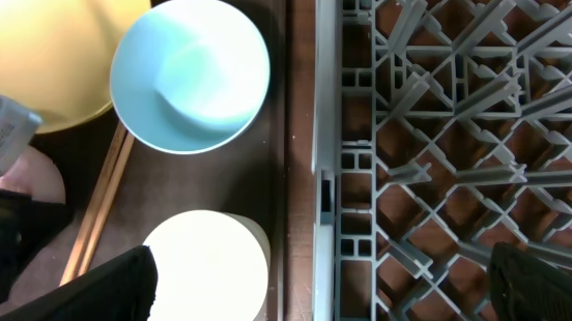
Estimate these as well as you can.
Question for the scene: gripper goes 92 millimetres ahead in its facing direction — is the wooden chopstick @ (84, 238) still beyond it?
=> yes
Does the yellow plate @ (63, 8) appear on the left or right relative to the tool tip?
=> left
What left-right shift would put the TCP in line with the wooden chopstick @ (84, 238)? No need to be exact. Spell it out.
=> one hundred ninety-two millimetres to the left
tell me up or down in the wrist image to point at the yellow plate
=> up
